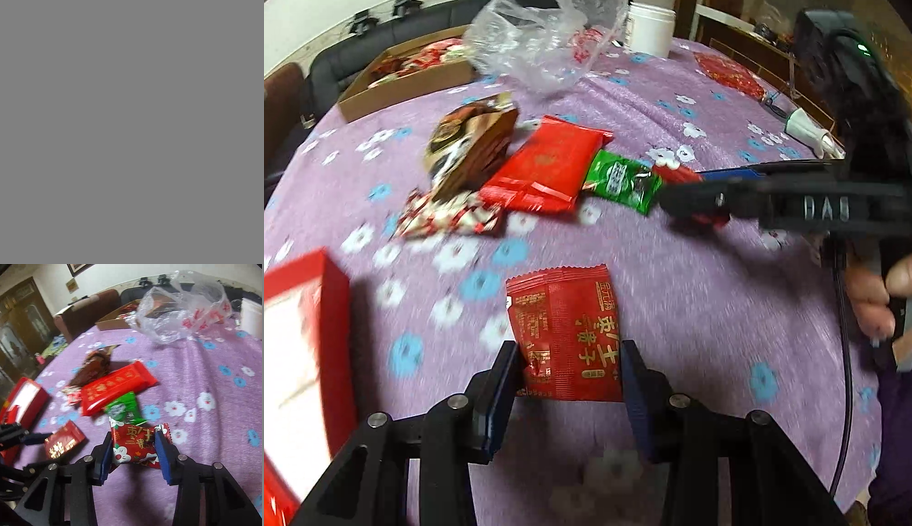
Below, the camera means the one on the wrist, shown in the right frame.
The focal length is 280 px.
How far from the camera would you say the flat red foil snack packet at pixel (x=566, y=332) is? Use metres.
0.118 m

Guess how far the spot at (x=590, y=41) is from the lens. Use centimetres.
27.1 cm

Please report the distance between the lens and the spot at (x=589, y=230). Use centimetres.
16.5 cm

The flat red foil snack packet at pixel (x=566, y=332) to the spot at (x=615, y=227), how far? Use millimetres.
76 mm

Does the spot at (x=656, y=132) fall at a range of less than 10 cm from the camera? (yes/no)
No

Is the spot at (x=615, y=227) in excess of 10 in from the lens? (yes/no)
No

